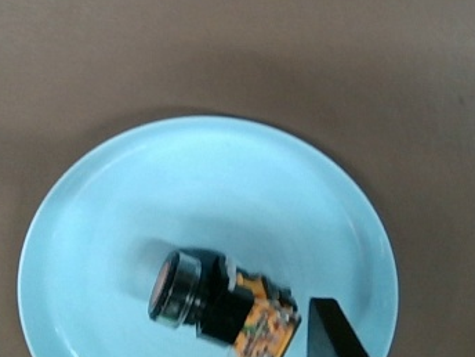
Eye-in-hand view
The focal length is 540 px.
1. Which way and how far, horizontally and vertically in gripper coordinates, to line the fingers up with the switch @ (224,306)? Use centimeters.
Right 2.9 centimeters; down 3.0 centimeters.
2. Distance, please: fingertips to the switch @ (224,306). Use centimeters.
Approximately 9.2 centimeters.
